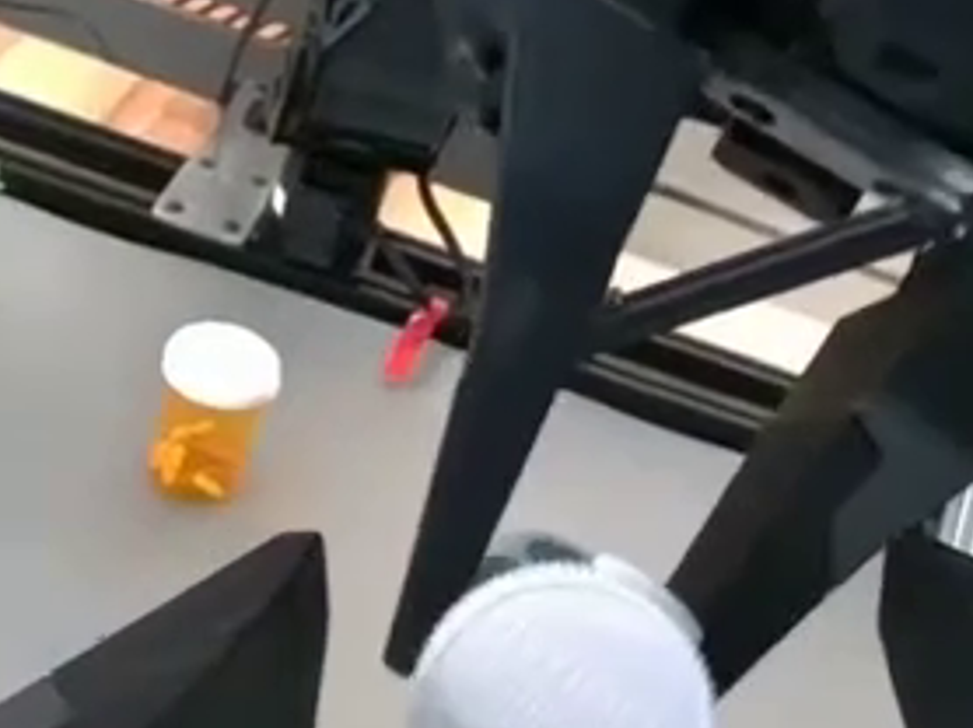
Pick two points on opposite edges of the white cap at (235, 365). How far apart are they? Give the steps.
Actual size ≈ 4.5 cm
Edge pixels: (162, 365), (278, 365)
Size in the image = 278 - 162 = 116 px
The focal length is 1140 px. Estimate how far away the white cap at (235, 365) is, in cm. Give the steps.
Depth = focal length × actual size / size in the image = 1140 × 4.5 / 116 = 44.2 cm
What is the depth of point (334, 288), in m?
0.600
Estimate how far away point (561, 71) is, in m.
0.114
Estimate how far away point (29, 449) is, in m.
0.462
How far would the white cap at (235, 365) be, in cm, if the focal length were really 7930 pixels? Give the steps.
Depth = focal length × actual size / size in the image = 7930 × 4.5 / 116 = 307.6 cm
